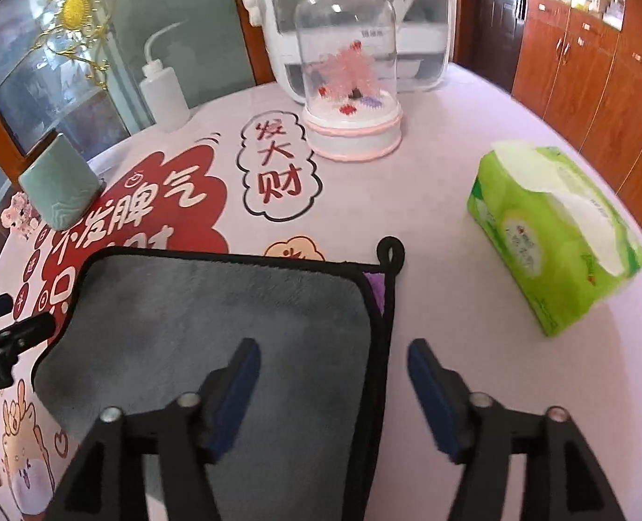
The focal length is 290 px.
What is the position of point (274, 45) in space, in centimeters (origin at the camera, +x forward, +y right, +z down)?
(28.4, -6.2, -27.4)

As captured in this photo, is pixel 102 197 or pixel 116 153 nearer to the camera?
pixel 102 197

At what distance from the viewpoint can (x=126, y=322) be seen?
197 millimetres

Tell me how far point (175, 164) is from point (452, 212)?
0.337 m

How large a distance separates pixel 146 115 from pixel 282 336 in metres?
0.577

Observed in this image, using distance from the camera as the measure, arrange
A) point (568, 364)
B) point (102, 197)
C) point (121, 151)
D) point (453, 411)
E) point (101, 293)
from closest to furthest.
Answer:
point (453, 411), point (568, 364), point (101, 293), point (102, 197), point (121, 151)

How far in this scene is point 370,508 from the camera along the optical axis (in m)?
0.115

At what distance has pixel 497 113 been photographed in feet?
1.061

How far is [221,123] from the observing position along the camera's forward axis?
1.243ft

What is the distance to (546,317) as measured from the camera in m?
0.149

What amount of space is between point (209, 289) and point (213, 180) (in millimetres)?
147

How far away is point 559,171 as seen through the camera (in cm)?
14.9

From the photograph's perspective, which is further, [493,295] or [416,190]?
[416,190]

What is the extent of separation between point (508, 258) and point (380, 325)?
0.114m

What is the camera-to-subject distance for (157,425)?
64 millimetres

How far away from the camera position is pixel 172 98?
1.202ft

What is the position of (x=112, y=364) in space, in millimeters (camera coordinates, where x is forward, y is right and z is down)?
(173, -168, 82)

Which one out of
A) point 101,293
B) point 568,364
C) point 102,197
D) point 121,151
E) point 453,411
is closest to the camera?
point 453,411

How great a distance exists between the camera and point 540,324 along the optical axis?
159 millimetres

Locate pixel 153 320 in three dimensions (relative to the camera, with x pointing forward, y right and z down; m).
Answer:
(0.197, -0.134, 0.047)

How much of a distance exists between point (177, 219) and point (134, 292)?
0.090m

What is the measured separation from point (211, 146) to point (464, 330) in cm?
36.0

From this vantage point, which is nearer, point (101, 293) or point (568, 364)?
point (568, 364)
